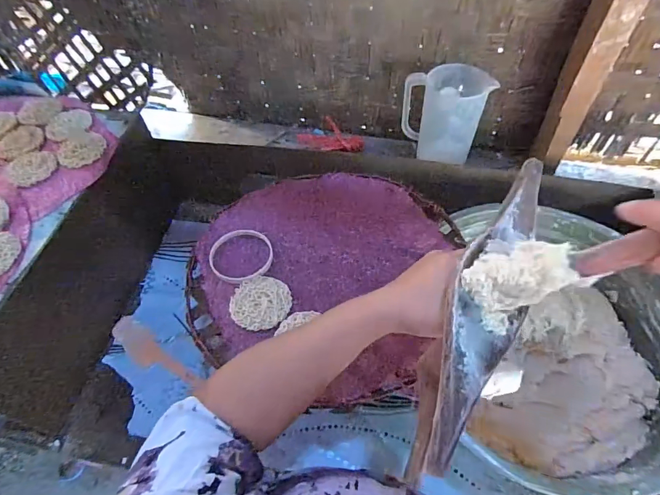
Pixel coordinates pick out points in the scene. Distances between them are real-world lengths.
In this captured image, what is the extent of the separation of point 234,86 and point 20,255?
562mm

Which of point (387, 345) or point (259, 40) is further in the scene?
point (259, 40)

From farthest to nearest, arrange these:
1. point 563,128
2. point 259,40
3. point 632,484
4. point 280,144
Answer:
point 280,144
point 259,40
point 563,128
point 632,484

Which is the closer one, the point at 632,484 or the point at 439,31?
the point at 632,484

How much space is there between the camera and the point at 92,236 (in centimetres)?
70.0

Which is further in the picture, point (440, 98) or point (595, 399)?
point (440, 98)

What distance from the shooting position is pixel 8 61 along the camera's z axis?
102.4cm

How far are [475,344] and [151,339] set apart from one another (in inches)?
25.46

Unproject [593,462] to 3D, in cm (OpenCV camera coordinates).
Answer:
(33.8, 27.6, 52.6)

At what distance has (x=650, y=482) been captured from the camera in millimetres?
444

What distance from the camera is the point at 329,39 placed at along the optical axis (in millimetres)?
766

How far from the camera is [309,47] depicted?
0.790m

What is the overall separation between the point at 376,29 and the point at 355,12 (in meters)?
0.049

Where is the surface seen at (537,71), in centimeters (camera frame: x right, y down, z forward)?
(36.3, -30.7, 72.2)

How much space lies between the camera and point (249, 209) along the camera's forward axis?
63.8 centimetres

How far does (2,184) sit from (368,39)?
0.665m

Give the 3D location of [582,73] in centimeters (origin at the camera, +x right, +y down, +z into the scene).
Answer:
(38.2, -26.4, 62.6)

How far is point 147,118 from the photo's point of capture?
39.61 inches

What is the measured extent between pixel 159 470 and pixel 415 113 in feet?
2.439

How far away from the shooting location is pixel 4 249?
0.568 metres

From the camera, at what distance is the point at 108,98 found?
0.931 meters

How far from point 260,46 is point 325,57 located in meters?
0.131

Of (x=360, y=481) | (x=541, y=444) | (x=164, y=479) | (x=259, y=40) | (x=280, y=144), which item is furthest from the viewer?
(x=280, y=144)
